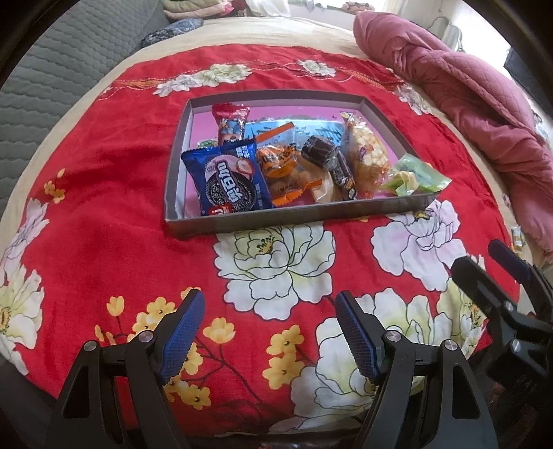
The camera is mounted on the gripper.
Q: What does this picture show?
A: It shows a grey box of colourful packets on a red flowered bedspread, with black gripper fingers reaching in from the bottom edge.
Q: Range to the orange packet at 280,162?
A: 7.3 in
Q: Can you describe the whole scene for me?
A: A red cloth with large white and small yellow flowers is spread out, and an open grey box holding assorted colourful packets sits on it. A crumpled pink fabric lies at the upper right, and folded cloths can be seen at the top. Black gripper fingers show along the bottom, and a black curved object with wire-like ribs is at the right edge.
Q: What is the Euclidean distance between the red flowered cloth at 103,207 and the point at 364,155?
A: 11.6 in
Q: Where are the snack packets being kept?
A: They are in a shallow grey box on a red flowered cloth.
Q: Can you estimate how far the green wrapper at 416,174 is from the orange packet at 280,162?
A: 7.0 in
